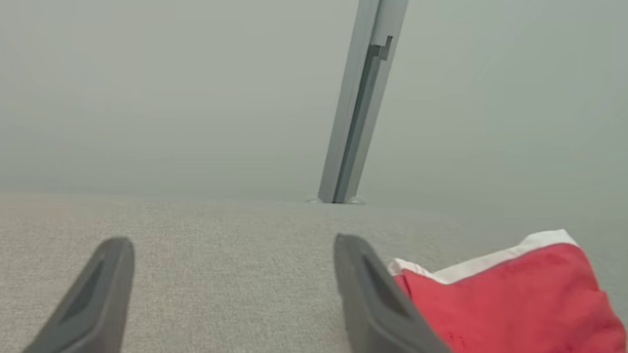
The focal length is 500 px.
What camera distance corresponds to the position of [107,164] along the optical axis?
2.308ft

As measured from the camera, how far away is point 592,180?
3.211 feet

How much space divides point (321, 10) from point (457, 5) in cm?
20.6

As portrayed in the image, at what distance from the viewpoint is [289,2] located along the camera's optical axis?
2.304 ft

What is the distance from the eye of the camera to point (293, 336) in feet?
0.979

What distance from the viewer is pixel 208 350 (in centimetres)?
27.4

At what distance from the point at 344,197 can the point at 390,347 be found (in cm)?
79.1

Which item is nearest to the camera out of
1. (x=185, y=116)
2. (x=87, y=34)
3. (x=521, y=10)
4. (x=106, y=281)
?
(x=106, y=281)

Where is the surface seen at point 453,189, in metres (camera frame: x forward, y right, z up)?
(0.919, 0.238, -0.025)

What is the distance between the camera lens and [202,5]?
66.7 cm

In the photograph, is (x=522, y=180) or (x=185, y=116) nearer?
(x=185, y=116)

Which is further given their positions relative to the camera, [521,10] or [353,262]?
[521,10]

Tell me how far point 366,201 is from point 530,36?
35.1 cm

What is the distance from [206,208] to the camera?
17.85 inches

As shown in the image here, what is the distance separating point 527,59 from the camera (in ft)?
2.780

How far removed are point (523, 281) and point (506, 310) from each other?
0.024 metres

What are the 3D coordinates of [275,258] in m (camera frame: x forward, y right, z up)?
(0.384, -0.029, -0.063)

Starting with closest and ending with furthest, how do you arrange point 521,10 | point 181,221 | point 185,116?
point 181,221 → point 185,116 → point 521,10

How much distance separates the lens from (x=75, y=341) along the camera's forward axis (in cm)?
7.1

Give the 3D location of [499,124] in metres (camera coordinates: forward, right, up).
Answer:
(0.884, 0.300, 0.082)

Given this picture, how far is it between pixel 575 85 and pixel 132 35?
0.696 metres

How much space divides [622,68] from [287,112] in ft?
1.822

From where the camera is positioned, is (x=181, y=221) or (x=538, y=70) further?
(x=538, y=70)
